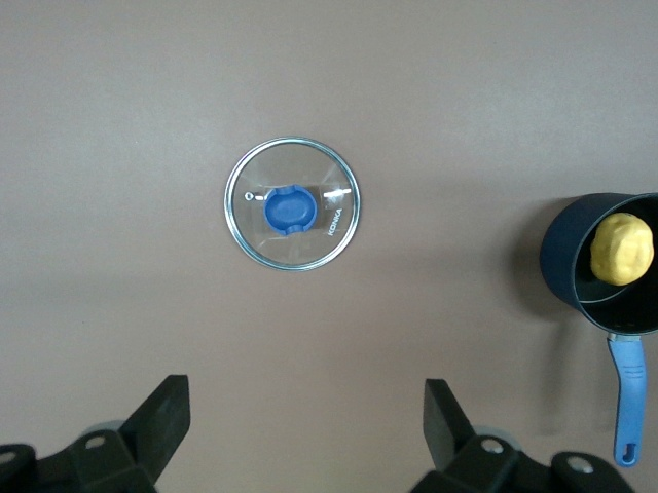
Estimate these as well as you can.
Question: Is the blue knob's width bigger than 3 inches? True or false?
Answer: False.

